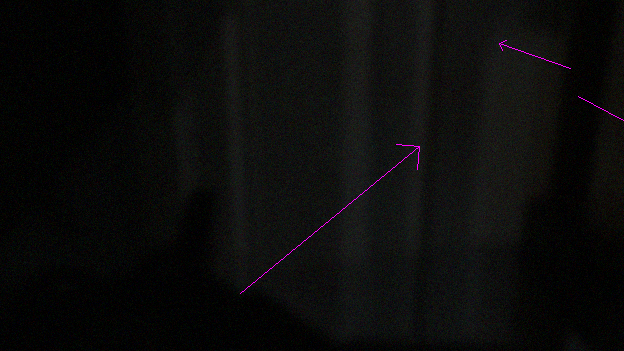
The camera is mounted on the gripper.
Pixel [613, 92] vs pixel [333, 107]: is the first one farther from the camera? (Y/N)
N
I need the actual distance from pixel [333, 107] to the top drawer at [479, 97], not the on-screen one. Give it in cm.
It's about 8 centimeters.
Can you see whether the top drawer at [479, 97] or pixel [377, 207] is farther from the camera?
Pixel [377, 207] is deeper.
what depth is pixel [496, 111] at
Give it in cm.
15 centimeters, roughly.
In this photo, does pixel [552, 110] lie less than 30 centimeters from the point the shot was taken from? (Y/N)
Y
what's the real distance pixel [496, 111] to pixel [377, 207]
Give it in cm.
About 7 centimeters, straight-line.
